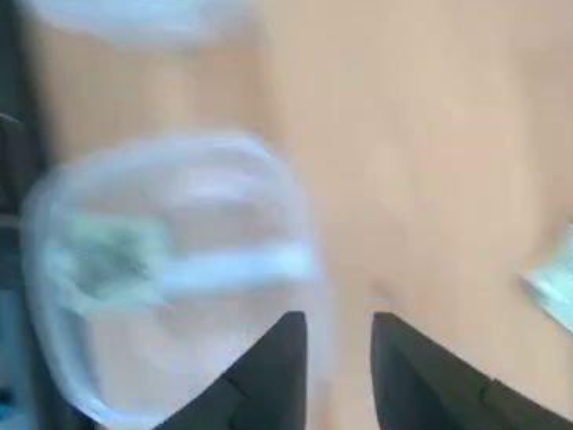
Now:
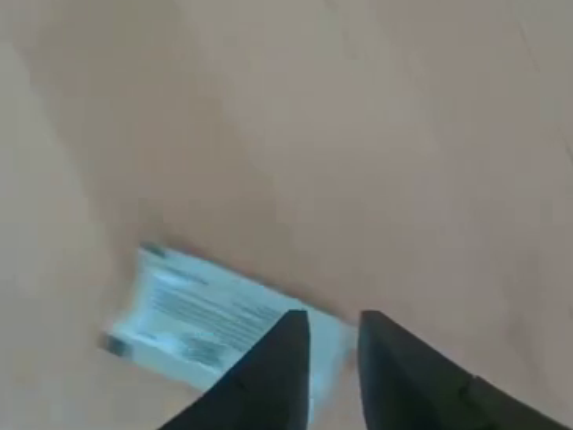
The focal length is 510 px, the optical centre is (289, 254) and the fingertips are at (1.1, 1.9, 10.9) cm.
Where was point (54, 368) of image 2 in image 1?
[470, 294]
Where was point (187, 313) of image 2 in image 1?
out of view
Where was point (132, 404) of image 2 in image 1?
[525, 336]
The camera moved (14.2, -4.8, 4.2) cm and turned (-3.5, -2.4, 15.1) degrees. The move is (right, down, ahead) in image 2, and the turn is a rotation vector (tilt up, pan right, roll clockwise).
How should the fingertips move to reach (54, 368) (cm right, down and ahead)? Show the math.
Match in image 1: (470, 294)
Lens distortion: small
With the camera's turn undone = (470, 294) rotated by (3.5, 2.4, -15.1) degrees = (494, 211)
Disparity in x = 494 - 54 = 440 px
Pixels from centre = 494 - 289 = 205 px
Depth = (focal length * move right - pixels from centre * move ahead) / disparity = (510 * 14.2 - 205 * 4.2) / 440 = (7242 - 861) / 440 = 6381 / 440 = 14.5 cm
Right of the camera = (x - centre x) * depth / focal length = (54 - 289) * 14.5 / 510 = -6.7 cm
Down from the camera = (y - centre y) * depth / focal length = (368 - 254) * 14.5 / 510 = 3.2 cm
Offset = (right, down, depth) - fingertips = (-6.7, 3.2, 14.5) - (1.1, 1.9, 10.9) = (-7.8, 1.3, 3.6) cm
Between the fingers? no
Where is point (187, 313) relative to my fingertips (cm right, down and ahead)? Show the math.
Match in image 1: out of view, so can't triangulate
Depth by eye: about 13.8 cm
Right of the camera = (x - centre x) * depth / focal length = (187 - 289) * 13.8 / 510 = -2.8 cm
Down from the camera = (y - centre y) * depth / focal length = (313 - 254) * 13.8 / 510 = 1.6 cm
Offset = (right, down, depth) - fingertips = (-2.8, 1.6, 13.8) - (1.1, 1.9, 10.9) = (-3.9, -0.3, 2.9) cm
Between the fingers? no
